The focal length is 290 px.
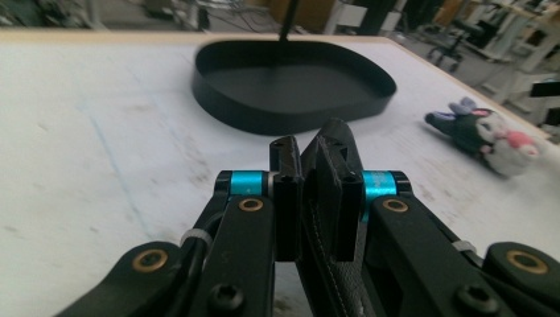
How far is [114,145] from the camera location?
0.738 feet

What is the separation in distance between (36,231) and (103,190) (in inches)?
1.65

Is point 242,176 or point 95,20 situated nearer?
point 242,176

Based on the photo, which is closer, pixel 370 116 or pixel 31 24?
pixel 370 116

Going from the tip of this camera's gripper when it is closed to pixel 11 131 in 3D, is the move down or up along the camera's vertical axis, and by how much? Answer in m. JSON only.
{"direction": "up", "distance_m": 0.027}

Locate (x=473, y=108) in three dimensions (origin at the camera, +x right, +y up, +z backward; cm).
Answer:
(26.6, 6.8, -39.1)

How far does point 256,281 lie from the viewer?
2.04 inches

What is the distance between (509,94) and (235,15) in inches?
108.06

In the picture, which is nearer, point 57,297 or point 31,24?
point 57,297

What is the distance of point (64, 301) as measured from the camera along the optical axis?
0.14 meters

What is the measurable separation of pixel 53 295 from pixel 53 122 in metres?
0.14

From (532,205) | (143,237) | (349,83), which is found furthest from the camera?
(349,83)

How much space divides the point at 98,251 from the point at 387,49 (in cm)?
67.0

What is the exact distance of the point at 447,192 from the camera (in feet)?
1.02

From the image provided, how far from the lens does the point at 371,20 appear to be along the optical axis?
1.41 meters

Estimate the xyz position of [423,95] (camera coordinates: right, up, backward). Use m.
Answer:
(0.249, 0.110, -0.498)

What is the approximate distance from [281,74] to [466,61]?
3.87 m

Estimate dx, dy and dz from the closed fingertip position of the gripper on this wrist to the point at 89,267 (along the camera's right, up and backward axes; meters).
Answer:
(-0.116, -0.053, -0.045)

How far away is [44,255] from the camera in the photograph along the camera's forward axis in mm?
157

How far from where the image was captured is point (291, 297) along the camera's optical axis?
17.8 cm

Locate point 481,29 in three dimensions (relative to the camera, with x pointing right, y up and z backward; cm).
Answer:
(222.5, 142.6, -314.4)

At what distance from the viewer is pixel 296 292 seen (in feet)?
0.59

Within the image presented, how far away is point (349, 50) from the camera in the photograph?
1.515ft

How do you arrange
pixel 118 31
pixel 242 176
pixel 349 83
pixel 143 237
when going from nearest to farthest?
pixel 242 176, pixel 143 237, pixel 349 83, pixel 118 31

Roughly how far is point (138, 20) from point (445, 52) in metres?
3.21

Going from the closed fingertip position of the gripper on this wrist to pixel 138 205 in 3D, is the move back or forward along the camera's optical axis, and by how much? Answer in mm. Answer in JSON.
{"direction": "forward", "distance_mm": 81}

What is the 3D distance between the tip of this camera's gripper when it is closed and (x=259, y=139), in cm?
17.4
